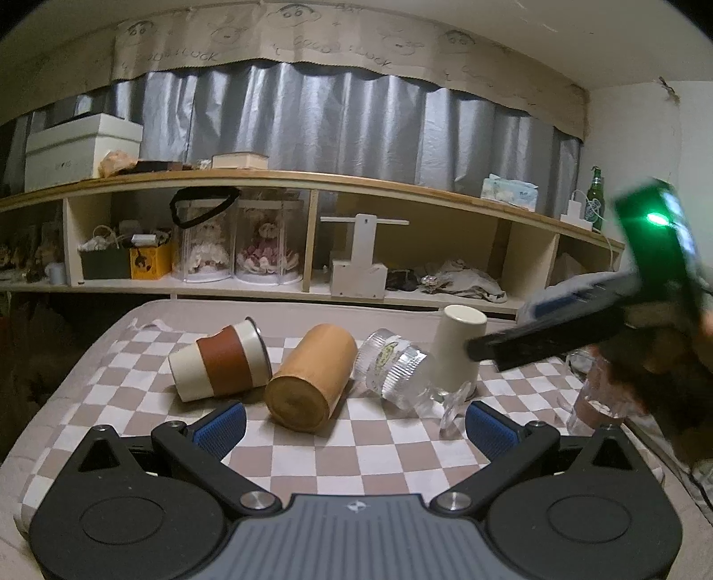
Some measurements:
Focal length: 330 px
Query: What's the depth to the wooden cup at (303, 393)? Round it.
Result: 30 centimetres.
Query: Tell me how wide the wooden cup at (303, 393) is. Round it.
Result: 6 centimetres.
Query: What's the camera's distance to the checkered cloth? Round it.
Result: 31 centimetres.
